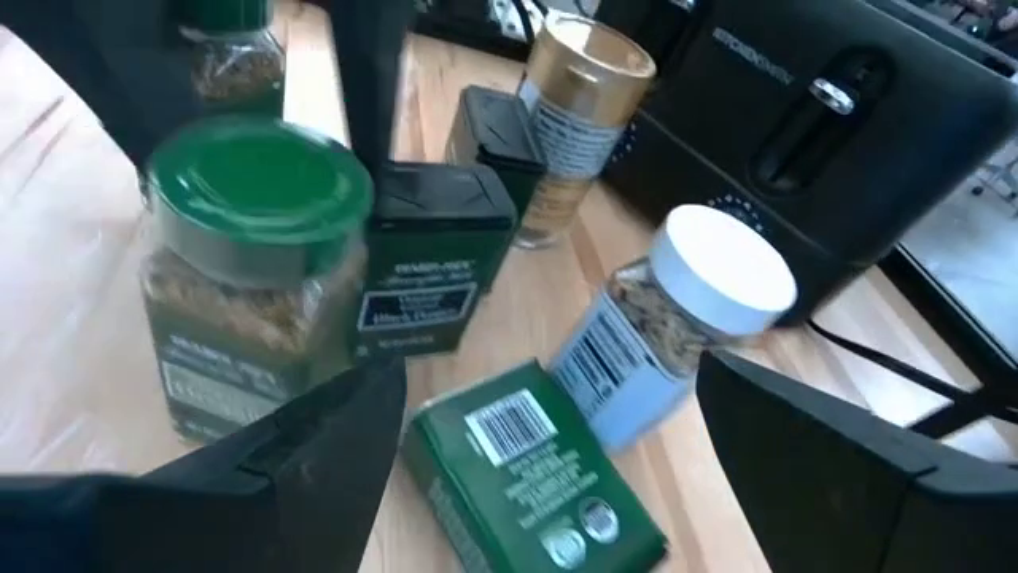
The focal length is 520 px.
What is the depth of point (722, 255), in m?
0.16
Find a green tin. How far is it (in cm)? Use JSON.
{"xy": [533, 463], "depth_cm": 17.0}
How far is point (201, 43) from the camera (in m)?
0.17
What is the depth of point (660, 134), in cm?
32.6
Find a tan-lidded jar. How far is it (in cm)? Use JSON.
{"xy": [581, 96], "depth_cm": 23.2}
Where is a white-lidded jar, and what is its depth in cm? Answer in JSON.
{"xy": [692, 311], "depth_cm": 15.1}
